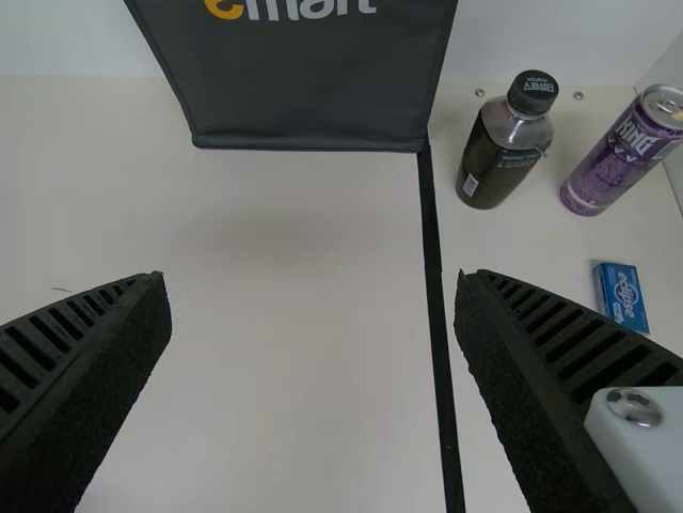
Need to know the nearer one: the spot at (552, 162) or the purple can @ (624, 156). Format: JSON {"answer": "purple can @ (624, 156)"}
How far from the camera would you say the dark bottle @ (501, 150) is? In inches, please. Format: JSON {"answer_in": 16.0}
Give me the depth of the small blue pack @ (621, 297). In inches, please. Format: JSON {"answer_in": 17.4}
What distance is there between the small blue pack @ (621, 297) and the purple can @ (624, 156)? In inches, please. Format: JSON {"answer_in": 5.8}
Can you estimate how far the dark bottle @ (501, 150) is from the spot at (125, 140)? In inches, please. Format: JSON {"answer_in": 18.2}
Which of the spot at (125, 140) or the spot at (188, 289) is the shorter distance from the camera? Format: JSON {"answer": "spot at (188, 289)"}
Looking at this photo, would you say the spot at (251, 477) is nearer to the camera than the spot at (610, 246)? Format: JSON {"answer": true}
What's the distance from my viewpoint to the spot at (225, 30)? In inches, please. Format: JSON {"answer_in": 15.4}
